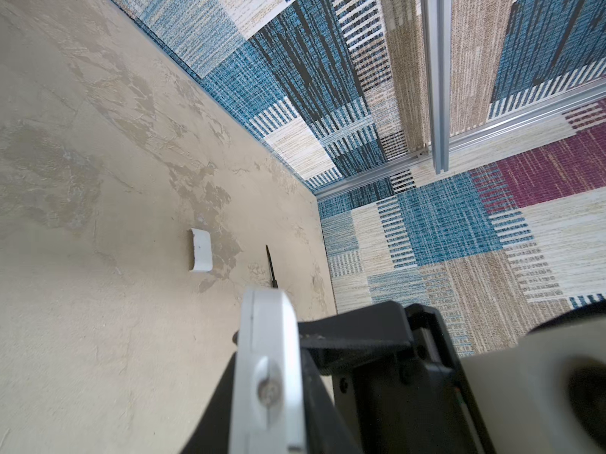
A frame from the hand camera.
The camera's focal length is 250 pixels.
1. The small white cover at (200,250) stays put; to reach it, must the thin black shaft at (270,267) move farther from the camera or closer to it?
Closer
2. Is it necessary for the small white cover at (200,250) to move right to become aligned with the motionless gripper?
Yes
